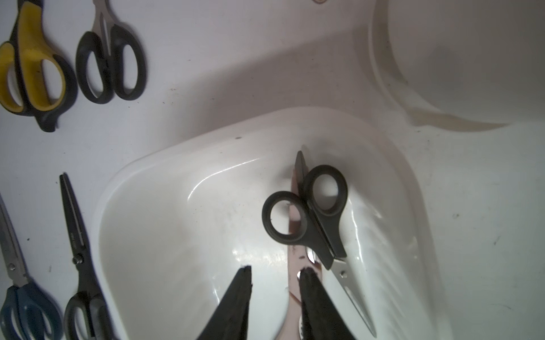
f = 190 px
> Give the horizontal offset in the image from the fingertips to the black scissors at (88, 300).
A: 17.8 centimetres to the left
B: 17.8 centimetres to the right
A
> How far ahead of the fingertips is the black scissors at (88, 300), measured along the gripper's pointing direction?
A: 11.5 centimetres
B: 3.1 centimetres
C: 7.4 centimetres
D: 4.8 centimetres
D
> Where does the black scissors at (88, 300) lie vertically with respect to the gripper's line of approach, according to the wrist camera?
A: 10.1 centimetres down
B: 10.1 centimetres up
A
